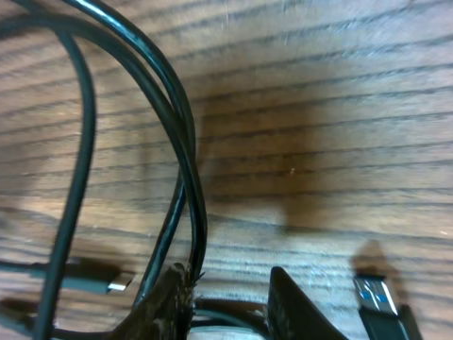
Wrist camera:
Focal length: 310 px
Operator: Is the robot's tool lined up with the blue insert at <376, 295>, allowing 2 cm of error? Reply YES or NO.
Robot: NO
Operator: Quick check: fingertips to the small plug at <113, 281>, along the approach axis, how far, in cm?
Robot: Approx. 2.6 cm.
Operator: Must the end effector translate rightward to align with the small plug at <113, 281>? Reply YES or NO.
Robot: NO
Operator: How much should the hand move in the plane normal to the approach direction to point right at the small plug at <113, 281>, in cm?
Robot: 5.1 cm left, 2.7 cm down.
